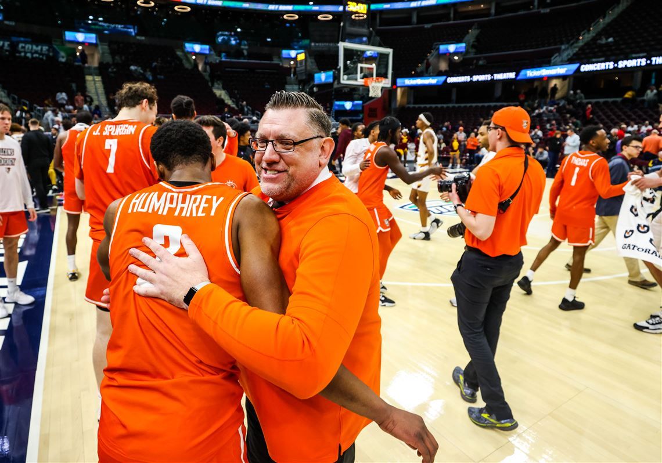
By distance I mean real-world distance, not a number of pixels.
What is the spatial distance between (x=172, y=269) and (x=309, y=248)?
372 millimetres

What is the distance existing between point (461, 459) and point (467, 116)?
23.4m

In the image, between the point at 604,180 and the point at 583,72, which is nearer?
the point at 604,180

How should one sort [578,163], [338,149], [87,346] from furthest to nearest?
[338,149] > [578,163] > [87,346]

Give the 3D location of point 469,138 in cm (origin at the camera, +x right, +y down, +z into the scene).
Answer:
(549, -370, 1634)

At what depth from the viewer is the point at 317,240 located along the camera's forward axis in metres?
1.06

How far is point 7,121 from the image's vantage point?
11.6 feet

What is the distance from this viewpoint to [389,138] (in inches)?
154

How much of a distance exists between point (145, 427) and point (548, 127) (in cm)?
1962

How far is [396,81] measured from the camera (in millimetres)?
25484

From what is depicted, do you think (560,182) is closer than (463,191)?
No

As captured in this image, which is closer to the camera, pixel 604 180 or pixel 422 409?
pixel 422 409

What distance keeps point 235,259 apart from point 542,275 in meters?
4.81

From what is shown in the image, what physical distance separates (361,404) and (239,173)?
97.5 inches

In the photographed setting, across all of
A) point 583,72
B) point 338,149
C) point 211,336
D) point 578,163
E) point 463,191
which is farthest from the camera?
point 583,72

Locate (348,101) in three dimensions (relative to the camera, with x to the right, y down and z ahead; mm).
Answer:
(976, -7398, 23484)

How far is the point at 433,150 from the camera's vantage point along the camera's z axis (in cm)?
676

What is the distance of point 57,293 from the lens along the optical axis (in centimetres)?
427

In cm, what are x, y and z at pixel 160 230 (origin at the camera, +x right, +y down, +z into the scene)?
(-49, 0, 118)

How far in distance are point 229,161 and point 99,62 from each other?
26833 mm

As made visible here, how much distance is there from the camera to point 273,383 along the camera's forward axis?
1.03 m

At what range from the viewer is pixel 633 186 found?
12.1 ft

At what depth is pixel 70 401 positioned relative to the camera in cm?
263
